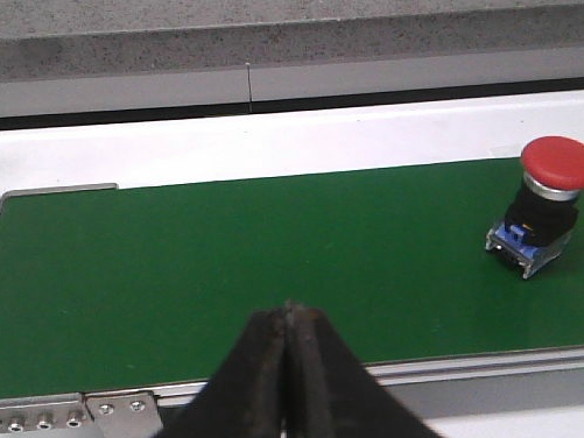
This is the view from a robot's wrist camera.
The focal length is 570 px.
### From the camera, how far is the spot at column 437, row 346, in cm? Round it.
30cm

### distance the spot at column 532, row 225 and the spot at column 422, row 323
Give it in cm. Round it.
8cm

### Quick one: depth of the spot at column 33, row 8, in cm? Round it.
50cm

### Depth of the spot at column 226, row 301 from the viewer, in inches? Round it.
13in

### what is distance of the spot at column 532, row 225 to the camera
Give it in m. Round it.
0.31m

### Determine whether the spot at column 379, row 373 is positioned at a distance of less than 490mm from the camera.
yep

